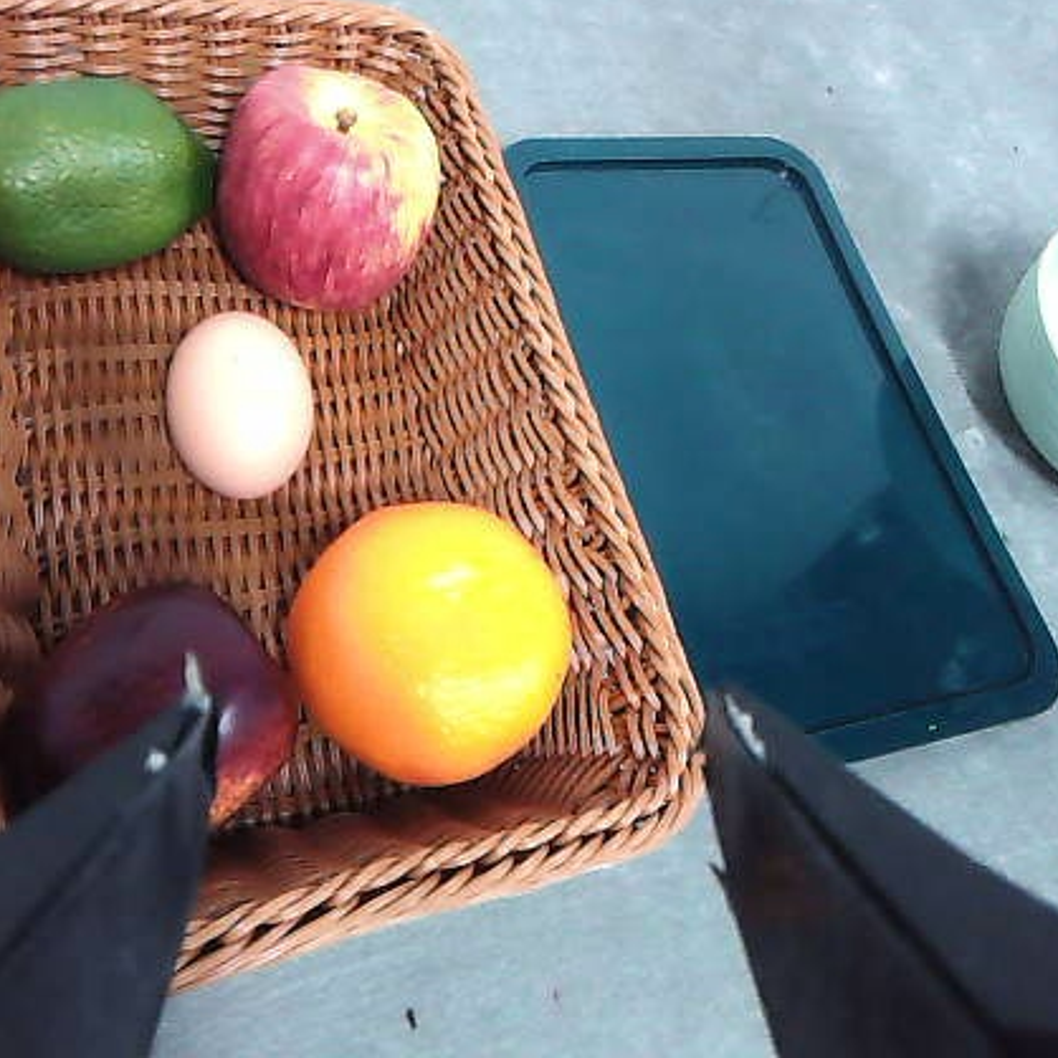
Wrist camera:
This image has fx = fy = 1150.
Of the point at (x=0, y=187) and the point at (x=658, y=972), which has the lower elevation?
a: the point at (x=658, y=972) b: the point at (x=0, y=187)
a
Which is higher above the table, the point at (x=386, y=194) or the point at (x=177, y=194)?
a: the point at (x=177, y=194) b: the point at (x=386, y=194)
b
